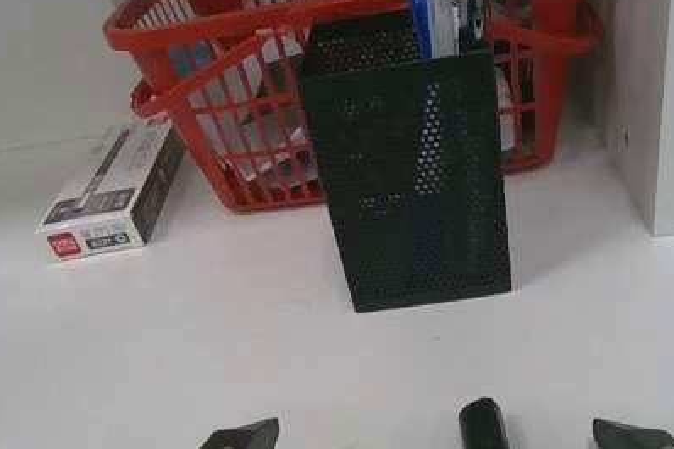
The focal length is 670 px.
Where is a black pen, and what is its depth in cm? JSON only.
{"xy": [481, 443], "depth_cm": 21.7}
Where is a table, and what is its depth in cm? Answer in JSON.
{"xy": [75, 378], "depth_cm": 29.8}
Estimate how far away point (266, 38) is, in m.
0.300
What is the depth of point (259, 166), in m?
0.363
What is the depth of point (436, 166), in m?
0.258
